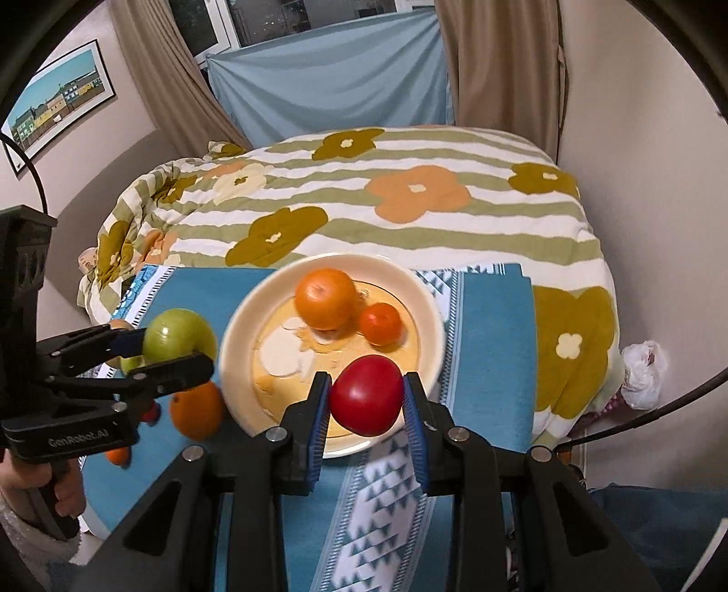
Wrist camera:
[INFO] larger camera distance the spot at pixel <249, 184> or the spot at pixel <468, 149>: The spot at pixel <249, 184>
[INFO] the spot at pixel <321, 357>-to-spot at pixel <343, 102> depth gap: 0.901 m
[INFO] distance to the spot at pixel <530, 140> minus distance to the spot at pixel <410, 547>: 0.820 m
